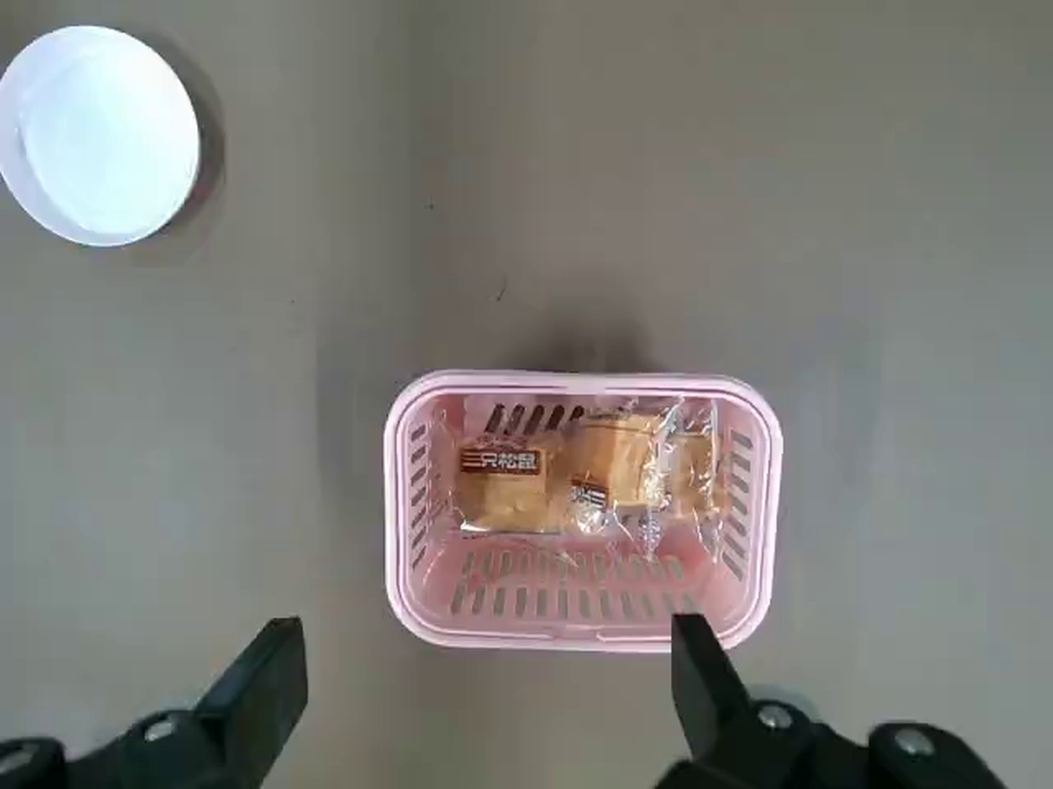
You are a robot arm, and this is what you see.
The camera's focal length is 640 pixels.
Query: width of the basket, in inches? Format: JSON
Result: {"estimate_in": 10.9}
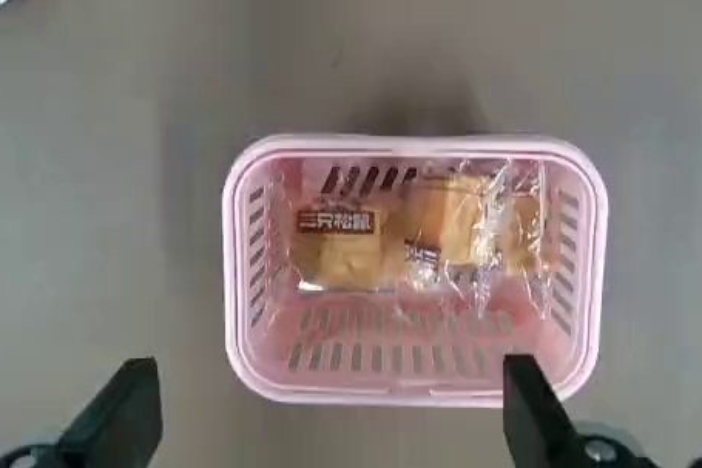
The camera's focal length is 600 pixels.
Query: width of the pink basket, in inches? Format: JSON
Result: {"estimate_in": 11.0}
